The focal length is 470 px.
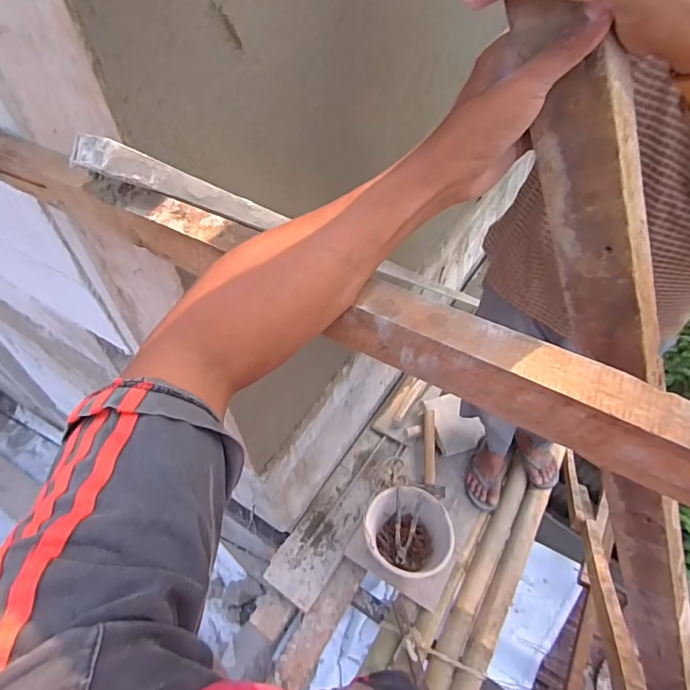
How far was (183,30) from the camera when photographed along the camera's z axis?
49.1cm

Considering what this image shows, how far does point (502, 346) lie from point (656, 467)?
11.9 cm

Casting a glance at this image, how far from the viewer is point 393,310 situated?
36.8cm

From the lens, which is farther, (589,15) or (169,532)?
(589,15)

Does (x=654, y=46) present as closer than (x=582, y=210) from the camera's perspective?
Yes

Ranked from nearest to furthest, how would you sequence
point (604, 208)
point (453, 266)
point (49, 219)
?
point (604, 208) < point (49, 219) < point (453, 266)

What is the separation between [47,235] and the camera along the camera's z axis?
81.1 centimetres

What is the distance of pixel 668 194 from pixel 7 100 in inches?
34.80

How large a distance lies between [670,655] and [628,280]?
0.605 m

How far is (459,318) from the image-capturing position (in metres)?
0.355

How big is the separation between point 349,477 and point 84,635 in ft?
4.960

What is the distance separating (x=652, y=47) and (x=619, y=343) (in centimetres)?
22.5

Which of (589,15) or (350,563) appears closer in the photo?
(589,15)

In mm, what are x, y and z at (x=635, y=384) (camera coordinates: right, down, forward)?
(183, 26, 309)

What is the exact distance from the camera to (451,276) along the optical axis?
1.914 metres

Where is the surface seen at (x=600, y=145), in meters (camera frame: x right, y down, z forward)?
(0.180, -0.141, 0.348)

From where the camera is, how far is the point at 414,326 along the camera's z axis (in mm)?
356

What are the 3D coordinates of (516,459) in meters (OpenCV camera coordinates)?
(0.597, 0.402, 1.685)

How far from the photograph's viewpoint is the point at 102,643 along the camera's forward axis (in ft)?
0.578

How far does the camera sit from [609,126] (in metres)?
0.337

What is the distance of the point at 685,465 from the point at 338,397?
1.053 meters

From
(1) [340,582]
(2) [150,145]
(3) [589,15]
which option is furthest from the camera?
(1) [340,582]

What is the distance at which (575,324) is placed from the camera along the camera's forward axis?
0.447 meters
